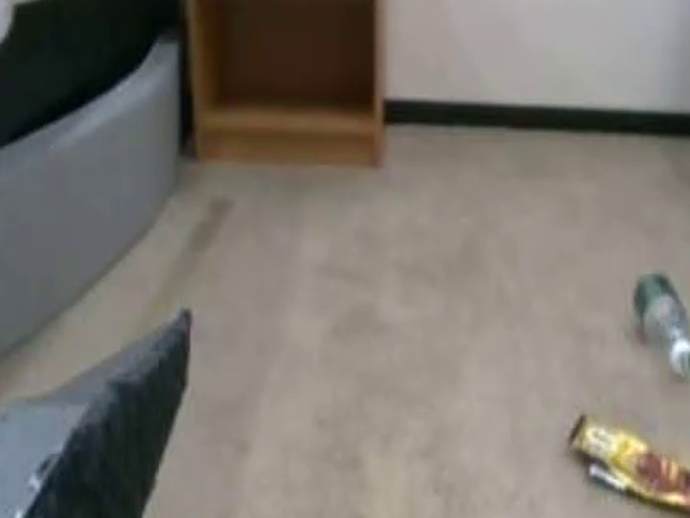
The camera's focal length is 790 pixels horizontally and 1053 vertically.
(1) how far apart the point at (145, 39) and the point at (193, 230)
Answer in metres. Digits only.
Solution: 0.33
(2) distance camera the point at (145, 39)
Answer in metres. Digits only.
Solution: 1.57
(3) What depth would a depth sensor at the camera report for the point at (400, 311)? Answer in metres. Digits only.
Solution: 1.16
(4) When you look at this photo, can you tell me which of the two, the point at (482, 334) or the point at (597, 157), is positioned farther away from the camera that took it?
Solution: point at (597, 157)
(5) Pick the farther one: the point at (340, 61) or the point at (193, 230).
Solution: point at (340, 61)
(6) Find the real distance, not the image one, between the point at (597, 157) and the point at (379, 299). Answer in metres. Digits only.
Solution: 0.85
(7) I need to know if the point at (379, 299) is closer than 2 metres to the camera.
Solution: Yes.
